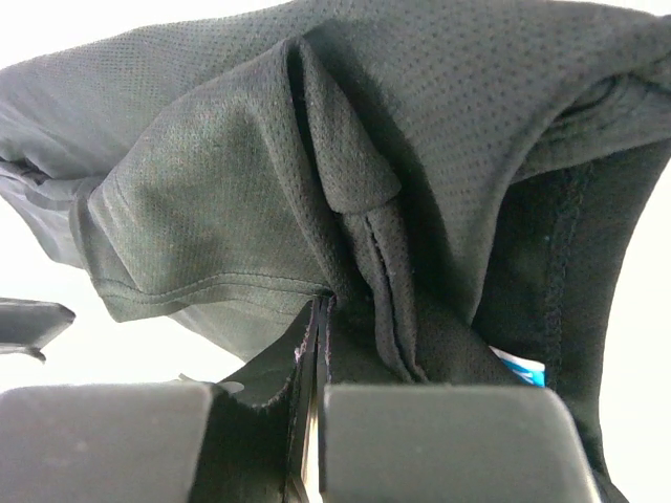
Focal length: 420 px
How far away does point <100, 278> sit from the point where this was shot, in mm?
approximately 192mm

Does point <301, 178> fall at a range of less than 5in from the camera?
yep

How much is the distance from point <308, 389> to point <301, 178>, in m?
approximately 0.045m

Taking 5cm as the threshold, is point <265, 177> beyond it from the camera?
yep

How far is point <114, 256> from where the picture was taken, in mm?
approximately 182mm

